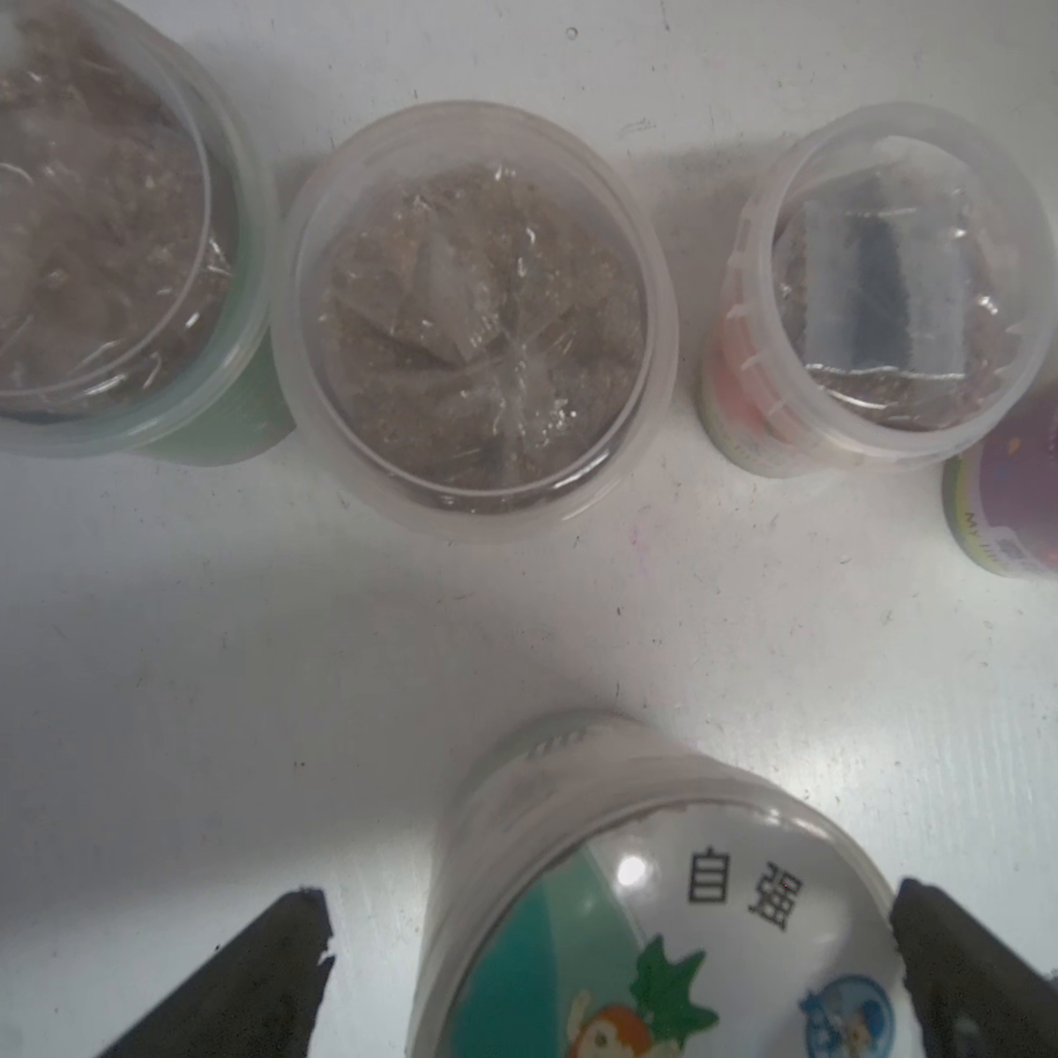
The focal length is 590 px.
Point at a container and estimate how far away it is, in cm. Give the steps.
Location: (890, 284)
Edge pixels: (729, 262), (1049, 340)
Size in the image = sqrt((1049 - 729)^2 + (340 - 262)^2) = 329 px
Physical size ≈ 7.3 cm
Distance from the camera = focal length * physical size / size in the image = 590 * 7.3 / 329 = 13.1 cm
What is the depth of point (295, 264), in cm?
11.6
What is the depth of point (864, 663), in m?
0.189
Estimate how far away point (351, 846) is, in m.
0.170
